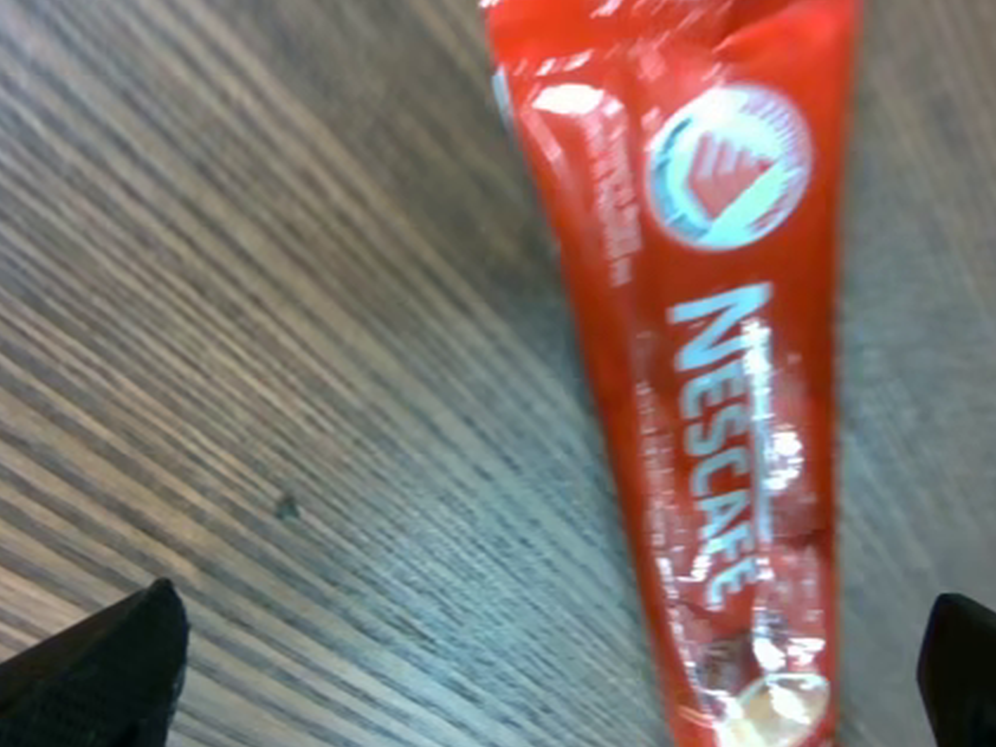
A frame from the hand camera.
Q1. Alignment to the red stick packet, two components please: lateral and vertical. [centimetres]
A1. right by 1.1 centimetres / up by 6.8 centimetres

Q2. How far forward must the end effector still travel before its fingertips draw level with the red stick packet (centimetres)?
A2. 0.6 centimetres

